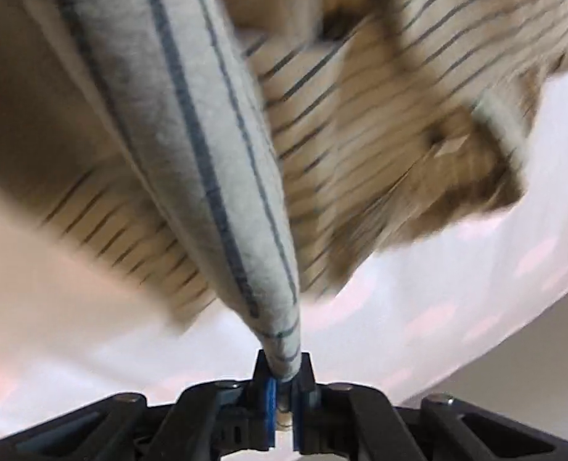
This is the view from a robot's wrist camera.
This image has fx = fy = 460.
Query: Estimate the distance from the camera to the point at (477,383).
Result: 145.2 centimeters
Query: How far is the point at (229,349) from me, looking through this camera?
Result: 35.3 centimeters
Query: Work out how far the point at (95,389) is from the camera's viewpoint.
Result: 31.6 centimeters
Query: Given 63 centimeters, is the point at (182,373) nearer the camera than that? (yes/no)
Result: yes
